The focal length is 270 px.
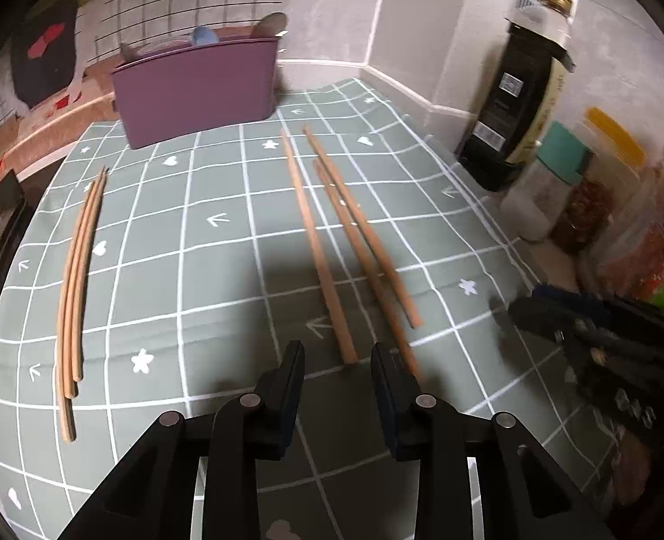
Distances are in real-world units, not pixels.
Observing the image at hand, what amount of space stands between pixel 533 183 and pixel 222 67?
1.063ft

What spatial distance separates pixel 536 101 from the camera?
0.540 ft

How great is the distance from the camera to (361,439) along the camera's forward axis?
0.106 m

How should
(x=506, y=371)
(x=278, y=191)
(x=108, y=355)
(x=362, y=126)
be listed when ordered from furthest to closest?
(x=362, y=126)
(x=278, y=191)
(x=506, y=371)
(x=108, y=355)

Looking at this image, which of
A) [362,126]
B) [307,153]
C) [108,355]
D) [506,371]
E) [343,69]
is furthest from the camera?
[343,69]

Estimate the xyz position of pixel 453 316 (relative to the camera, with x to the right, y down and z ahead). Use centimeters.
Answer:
(7.4, 2.8, 15.1)

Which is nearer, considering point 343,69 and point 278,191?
point 278,191

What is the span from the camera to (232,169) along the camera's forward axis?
213 millimetres

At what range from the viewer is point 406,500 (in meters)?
0.088

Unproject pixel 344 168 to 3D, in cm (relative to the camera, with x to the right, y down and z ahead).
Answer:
(1.1, -9.2, 23.3)

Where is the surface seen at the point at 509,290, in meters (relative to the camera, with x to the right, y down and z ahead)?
(0.129, 0.014, 0.167)

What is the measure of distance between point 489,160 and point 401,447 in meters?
0.285

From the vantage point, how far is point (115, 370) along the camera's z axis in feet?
0.338

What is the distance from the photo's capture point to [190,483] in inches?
2.03

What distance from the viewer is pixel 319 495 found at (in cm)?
8.7

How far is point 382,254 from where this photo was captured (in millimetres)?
172

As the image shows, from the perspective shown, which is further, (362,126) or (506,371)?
(362,126)

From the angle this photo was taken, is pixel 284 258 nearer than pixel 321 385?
No

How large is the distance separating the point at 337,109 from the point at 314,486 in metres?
0.385

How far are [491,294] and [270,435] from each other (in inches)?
6.45

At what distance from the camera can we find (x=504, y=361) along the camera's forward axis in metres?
0.135

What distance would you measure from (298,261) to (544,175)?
220 millimetres

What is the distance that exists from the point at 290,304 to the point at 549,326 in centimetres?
14.3
